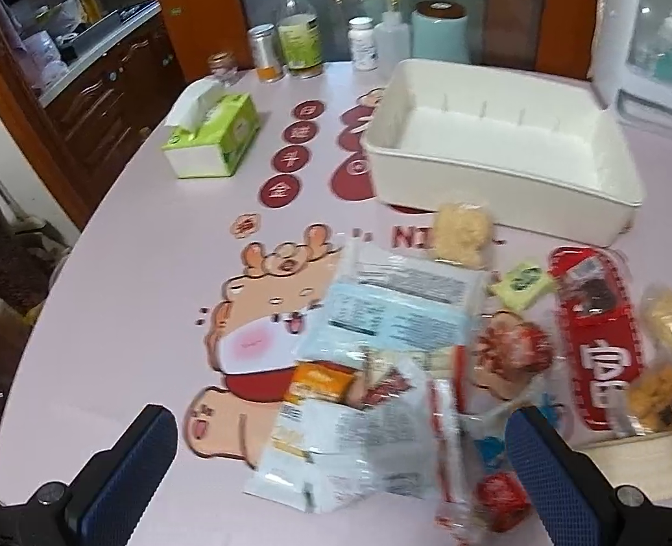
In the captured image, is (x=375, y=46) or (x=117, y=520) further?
(x=375, y=46)

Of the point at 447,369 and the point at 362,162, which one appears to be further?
the point at 362,162

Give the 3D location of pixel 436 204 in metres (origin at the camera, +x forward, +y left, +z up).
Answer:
(0.439, -0.113, 0.079)

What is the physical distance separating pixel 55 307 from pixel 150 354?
0.20 metres

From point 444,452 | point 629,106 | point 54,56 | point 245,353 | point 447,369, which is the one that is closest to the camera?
point 444,452

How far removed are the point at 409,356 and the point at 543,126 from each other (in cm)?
45.0

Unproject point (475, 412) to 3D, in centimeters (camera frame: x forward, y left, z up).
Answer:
(31.3, -12.0, -11.8)

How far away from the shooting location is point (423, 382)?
298 mm

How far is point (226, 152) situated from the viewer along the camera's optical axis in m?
0.52

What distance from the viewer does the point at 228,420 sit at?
336mm

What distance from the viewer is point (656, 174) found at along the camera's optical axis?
1.536 ft

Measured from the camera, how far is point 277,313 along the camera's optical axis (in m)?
0.40

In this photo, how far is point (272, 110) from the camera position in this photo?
2.112 ft

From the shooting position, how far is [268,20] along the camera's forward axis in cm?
70.6

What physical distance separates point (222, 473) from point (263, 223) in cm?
29.0

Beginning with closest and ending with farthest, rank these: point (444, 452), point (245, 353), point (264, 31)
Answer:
point (444, 452)
point (245, 353)
point (264, 31)

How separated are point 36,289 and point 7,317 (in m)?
0.18

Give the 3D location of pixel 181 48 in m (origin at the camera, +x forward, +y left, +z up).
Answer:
(0.772, 0.354, 0.526)

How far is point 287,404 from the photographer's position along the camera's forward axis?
1.051 feet

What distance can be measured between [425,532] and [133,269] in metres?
0.44

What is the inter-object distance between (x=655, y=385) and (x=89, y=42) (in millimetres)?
1932

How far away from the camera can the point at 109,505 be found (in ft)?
0.21
